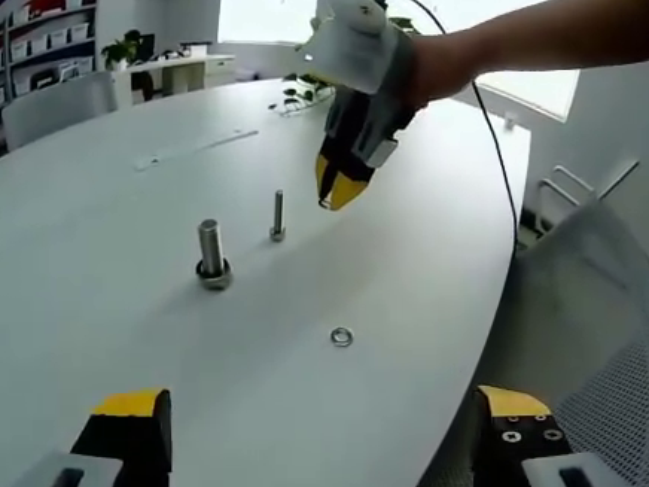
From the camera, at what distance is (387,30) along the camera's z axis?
18.6 centimetres

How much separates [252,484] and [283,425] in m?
0.050

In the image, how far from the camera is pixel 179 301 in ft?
0.876

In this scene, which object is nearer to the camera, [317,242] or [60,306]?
[60,306]

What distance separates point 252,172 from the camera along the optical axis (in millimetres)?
501

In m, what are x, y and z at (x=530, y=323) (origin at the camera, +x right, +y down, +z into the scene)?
(0.231, 0.086, 0.288)

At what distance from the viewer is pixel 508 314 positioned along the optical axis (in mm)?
317

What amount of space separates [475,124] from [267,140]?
3.381ft

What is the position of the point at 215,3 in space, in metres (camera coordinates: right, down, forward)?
(-1.408, -3.234, 3.116)

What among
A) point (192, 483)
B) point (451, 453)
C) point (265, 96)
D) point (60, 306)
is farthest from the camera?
point (265, 96)

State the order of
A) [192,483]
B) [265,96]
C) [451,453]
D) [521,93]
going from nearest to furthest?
[192,483] → [451,453] → [265,96] → [521,93]

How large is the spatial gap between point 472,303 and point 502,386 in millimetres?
104

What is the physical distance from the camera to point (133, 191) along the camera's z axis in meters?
0.417

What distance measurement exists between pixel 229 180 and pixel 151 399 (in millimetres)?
420

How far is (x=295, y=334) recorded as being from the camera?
0.848ft

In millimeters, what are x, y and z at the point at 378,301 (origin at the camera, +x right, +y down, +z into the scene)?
(54, 57, 302)

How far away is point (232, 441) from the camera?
0.176 m

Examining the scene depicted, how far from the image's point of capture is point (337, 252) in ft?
1.170

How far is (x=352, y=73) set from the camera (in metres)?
0.206

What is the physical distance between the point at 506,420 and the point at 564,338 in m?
0.244

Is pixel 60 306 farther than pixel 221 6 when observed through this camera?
No

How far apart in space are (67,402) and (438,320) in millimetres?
343

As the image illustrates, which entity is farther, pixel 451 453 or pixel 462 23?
pixel 462 23
